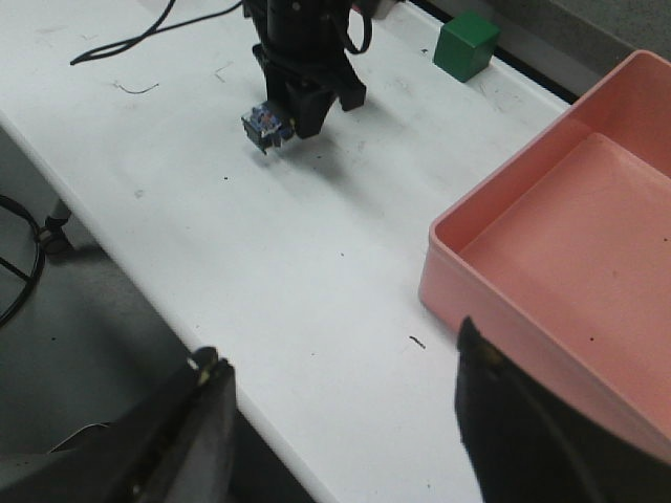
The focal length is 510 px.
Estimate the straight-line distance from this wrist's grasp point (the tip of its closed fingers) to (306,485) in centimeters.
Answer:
29.1

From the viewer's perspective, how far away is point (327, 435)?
383 millimetres

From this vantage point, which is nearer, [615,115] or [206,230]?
[206,230]

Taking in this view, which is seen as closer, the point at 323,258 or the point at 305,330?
the point at 305,330

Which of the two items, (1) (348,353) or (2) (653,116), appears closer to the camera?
(1) (348,353)

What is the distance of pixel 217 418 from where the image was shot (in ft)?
0.333

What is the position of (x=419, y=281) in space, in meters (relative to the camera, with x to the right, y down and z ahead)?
(0.078, 0.037, 0.457)

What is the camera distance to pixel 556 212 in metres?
0.498

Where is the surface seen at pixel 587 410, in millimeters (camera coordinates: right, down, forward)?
(172, 115, 350)

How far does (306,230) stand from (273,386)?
0.479ft

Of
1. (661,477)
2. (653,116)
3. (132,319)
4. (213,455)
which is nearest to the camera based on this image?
(661,477)

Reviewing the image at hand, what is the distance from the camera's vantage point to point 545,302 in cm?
44.8

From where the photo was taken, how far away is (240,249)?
46.1 centimetres

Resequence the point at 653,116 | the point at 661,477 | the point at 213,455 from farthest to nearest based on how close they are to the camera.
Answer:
the point at 653,116 → the point at 213,455 → the point at 661,477

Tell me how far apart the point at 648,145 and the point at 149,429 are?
1.891ft

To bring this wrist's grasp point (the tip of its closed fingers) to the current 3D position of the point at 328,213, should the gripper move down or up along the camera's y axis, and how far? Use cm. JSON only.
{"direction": "up", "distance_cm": 5.7}

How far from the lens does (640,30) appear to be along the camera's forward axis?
509 millimetres

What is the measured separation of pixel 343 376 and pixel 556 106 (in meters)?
0.392

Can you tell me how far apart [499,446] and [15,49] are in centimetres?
66.1

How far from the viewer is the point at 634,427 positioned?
32.1 cm

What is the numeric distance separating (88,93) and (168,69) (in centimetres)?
8.7

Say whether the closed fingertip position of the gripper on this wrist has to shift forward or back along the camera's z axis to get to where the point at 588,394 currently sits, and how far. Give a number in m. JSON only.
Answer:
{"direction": "forward", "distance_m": 0.221}

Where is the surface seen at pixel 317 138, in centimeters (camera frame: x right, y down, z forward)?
(-1.6, -10.5, 53.7)

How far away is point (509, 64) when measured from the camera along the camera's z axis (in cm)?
61.6

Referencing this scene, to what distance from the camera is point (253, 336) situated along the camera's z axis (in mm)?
419

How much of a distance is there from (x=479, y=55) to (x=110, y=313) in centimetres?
103.2

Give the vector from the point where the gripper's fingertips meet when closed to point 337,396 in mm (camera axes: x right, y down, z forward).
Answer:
(1, 89, 282)
